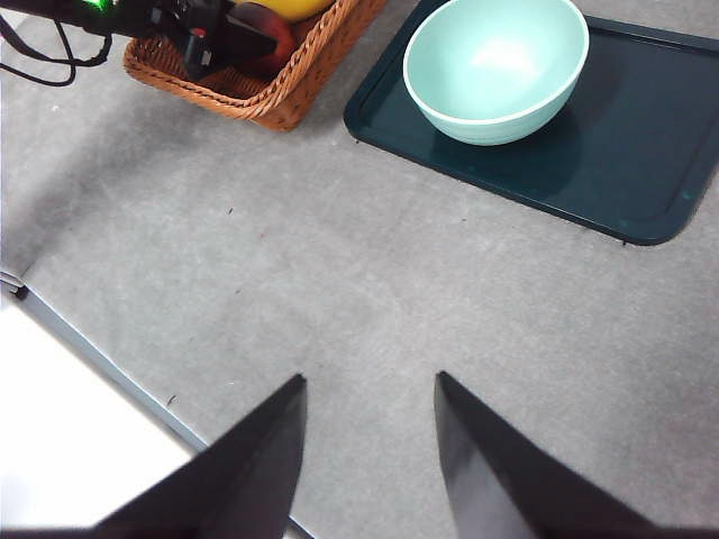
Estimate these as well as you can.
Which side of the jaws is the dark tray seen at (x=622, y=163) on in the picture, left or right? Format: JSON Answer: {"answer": "right"}
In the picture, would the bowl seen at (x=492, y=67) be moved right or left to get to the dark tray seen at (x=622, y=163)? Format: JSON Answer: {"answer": "right"}
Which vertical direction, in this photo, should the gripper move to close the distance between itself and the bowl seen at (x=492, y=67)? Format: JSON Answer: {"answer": "up"}
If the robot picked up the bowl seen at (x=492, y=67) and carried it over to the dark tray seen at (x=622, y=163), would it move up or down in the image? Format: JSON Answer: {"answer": "down"}
